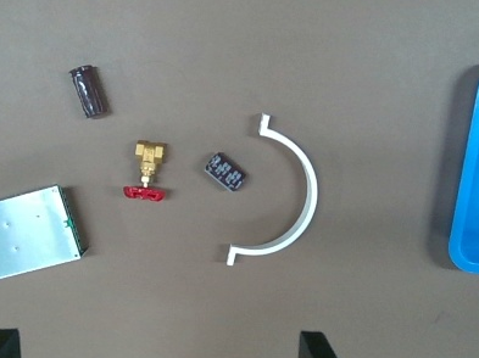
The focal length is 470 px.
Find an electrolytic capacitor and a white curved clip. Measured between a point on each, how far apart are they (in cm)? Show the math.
Electrolytic capacitor: at (83, 76), depth ~ 58.4 cm
White curved clip: at (278, 244), depth ~ 60.4 cm
Gap across the image ~ 32.3 cm
Depth gap = 60.4 - 58.4 = 2.0 cm
Total distance = sqrt(gap across the image**2 + depth gap**2) = sqrt(32.3**2 + 2.0**2) = 32.4 cm
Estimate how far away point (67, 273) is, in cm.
64.6
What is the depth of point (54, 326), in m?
0.660
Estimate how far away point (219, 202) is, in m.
0.621
